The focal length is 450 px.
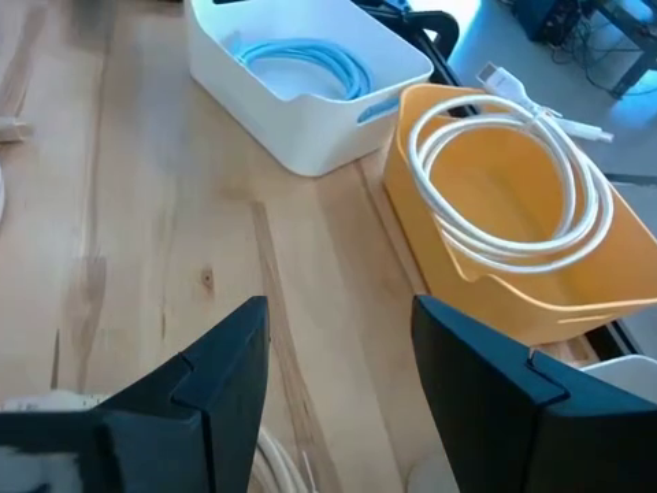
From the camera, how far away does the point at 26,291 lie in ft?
0.80

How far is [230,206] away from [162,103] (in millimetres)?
127

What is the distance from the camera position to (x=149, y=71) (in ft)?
1.30

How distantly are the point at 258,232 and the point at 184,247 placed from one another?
54 mm

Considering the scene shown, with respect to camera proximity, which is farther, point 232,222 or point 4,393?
point 232,222

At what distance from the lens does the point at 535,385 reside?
0.07m

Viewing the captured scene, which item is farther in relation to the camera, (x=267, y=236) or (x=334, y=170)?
(x=334, y=170)

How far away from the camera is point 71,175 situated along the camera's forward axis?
0.30 metres

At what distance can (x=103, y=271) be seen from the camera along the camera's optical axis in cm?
26.5

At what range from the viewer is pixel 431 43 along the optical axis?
0.55m

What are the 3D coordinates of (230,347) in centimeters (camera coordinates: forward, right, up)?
(7.7, -1.7, -1.8)

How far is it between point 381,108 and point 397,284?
13.4 centimetres

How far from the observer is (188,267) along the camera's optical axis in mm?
284

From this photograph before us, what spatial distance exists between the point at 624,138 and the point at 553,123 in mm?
2981

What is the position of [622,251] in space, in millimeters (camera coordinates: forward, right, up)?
(299, 193, -3)

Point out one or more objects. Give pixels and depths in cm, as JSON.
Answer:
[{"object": "orange bin", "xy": [619, 280], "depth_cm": 29.5}, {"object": "white bin", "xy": [282, 117], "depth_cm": 33.2}]

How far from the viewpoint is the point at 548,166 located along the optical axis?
0.35m

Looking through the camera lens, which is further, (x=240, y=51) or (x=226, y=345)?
(x=240, y=51)
